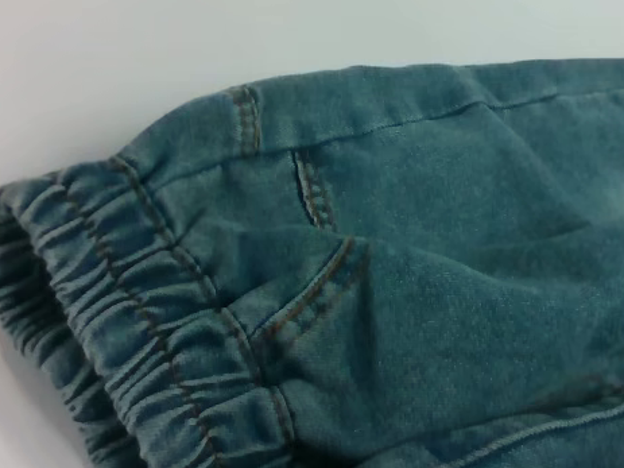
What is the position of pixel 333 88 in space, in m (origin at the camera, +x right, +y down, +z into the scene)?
(0.008, -0.056, 0.317)

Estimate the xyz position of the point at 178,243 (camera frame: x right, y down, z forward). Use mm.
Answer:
(-40, 3, 248)

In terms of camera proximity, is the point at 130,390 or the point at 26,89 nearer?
the point at 130,390

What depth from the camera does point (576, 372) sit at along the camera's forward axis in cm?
28.6

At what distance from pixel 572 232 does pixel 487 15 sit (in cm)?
17.9

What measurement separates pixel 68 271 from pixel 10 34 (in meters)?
0.127

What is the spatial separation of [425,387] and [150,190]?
0.104m

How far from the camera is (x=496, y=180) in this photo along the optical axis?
34.9cm

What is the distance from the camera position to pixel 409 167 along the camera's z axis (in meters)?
0.328

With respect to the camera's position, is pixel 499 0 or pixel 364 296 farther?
pixel 499 0

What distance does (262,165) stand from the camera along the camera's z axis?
0.292m

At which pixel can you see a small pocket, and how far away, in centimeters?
(316, 296), 25.1 centimeters

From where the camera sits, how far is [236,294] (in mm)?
244

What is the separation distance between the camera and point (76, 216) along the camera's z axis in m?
0.232

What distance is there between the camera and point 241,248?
25.4 centimetres

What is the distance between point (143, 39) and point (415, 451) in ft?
0.637

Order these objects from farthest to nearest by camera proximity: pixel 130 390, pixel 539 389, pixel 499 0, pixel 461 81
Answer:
pixel 499 0 > pixel 461 81 > pixel 539 389 > pixel 130 390

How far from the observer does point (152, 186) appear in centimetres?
25.4
